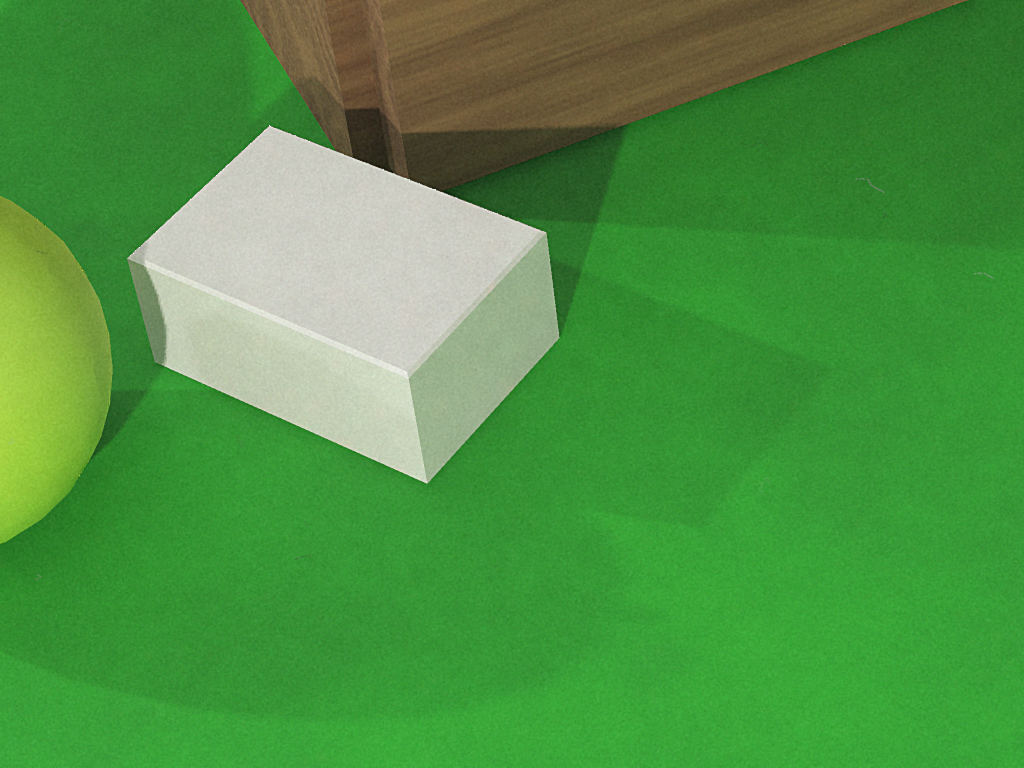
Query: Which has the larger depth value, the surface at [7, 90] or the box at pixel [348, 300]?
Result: The surface at [7, 90].
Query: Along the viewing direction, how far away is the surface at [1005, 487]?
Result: 53.4 centimetres.
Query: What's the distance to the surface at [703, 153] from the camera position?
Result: 61.2 centimetres.
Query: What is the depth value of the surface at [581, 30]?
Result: 59.5 centimetres.
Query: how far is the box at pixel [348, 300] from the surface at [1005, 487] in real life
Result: 13.2 centimetres.
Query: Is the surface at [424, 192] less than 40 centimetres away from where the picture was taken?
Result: No.
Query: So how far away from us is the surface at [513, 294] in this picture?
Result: 55.1 centimetres.
